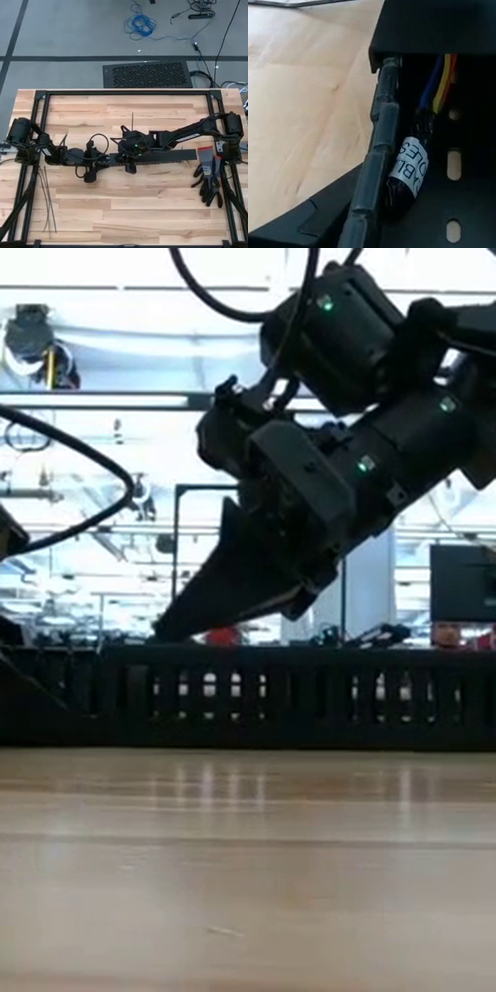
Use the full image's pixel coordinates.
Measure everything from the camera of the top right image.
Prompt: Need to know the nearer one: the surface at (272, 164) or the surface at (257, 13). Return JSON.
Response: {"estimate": "surface at (272, 164)"}

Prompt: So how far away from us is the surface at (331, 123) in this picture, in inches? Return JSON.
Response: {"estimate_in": 5.5}

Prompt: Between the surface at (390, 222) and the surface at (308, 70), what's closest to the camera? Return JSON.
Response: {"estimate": "surface at (390, 222)"}

